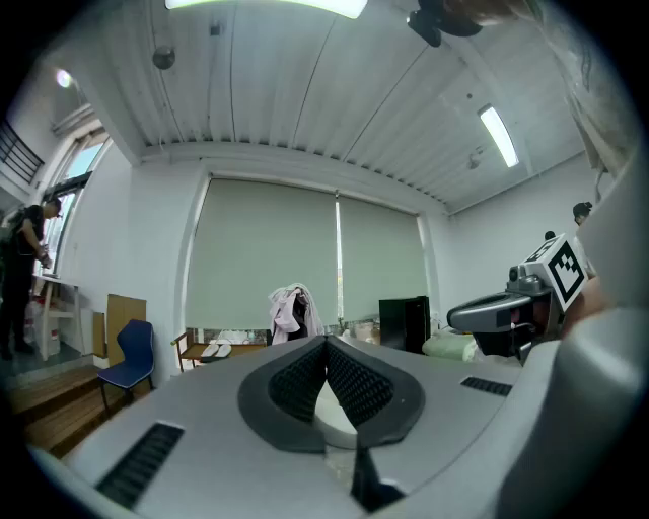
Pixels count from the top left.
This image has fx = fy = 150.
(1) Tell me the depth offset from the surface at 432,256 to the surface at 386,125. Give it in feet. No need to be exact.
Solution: -4 ft, approximately.
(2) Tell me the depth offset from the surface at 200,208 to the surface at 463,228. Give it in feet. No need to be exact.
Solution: 4 ft, approximately.
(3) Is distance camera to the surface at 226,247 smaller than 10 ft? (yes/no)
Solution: yes
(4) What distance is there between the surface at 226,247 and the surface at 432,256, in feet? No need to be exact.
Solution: 11 ft or so.
